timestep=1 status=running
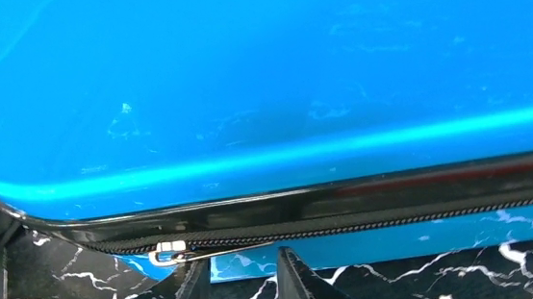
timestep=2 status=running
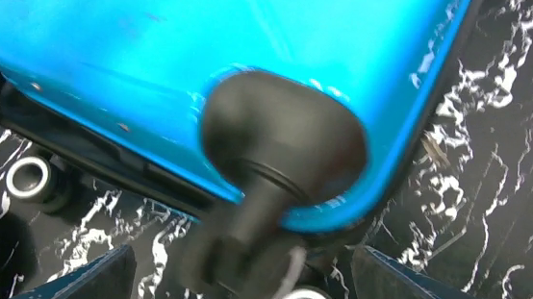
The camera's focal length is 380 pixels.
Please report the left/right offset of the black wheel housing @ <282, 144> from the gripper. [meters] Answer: 0.018 metres to the right
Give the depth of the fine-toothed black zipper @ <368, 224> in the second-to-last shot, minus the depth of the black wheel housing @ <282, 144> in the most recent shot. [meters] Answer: -0.051 metres
